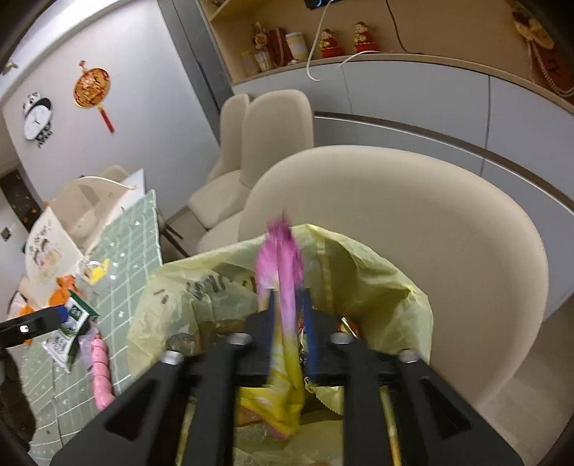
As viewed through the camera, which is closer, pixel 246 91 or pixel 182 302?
pixel 182 302

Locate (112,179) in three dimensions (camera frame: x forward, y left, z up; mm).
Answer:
(1167, 1246, 441)

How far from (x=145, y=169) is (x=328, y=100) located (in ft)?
5.902

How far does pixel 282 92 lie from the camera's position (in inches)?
24.05

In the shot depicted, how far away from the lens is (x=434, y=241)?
5.79 inches

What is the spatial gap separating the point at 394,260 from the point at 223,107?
1305mm

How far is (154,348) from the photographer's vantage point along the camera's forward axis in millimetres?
135

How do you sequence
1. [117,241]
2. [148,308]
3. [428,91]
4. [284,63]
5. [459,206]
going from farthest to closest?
[284,63] > [117,241] > [428,91] > [148,308] > [459,206]

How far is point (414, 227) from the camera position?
15.8 cm

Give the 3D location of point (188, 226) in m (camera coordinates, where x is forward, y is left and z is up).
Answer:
(1.879, 0.902, 0.132)

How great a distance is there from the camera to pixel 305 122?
0.568 meters

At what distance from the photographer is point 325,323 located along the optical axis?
3.59 inches

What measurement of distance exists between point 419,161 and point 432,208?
4.2 cm

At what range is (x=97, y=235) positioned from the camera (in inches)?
21.77

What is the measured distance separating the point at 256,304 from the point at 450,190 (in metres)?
0.214

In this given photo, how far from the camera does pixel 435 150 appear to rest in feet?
1.421

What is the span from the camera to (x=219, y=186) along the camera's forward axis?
3.976ft

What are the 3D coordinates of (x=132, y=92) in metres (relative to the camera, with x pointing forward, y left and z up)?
(1.221, 1.331, 1.278)

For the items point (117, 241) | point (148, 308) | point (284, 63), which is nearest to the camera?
point (148, 308)

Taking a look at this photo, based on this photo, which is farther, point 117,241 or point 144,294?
point 117,241

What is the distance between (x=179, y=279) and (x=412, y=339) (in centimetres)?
20.6

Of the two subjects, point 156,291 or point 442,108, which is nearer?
point 156,291

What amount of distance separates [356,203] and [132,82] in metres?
2.158
